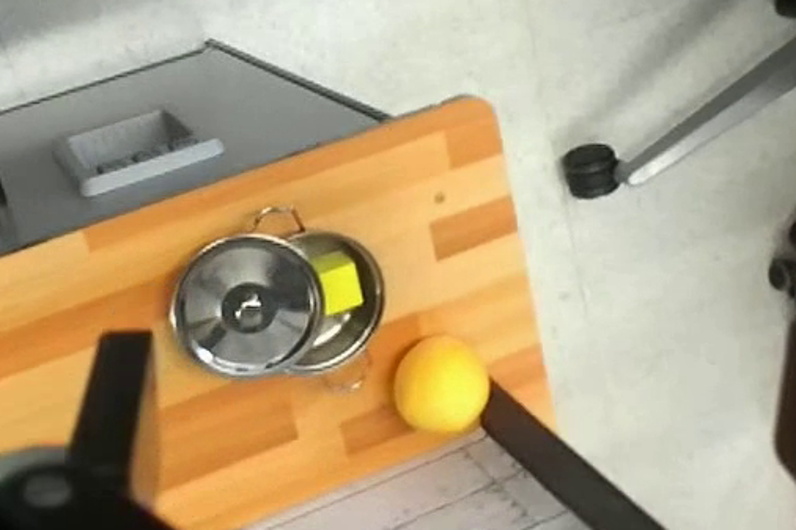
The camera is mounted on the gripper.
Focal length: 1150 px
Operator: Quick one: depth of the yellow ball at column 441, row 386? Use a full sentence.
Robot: Looking through the camera, the yellow ball at column 441, row 386 is about 0.767 metres away.
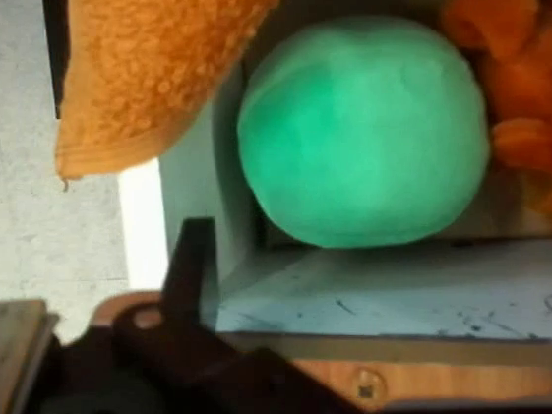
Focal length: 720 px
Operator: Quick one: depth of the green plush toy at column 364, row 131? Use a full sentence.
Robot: Looking through the camera, the green plush toy at column 364, row 131 is about 0.176 metres away.
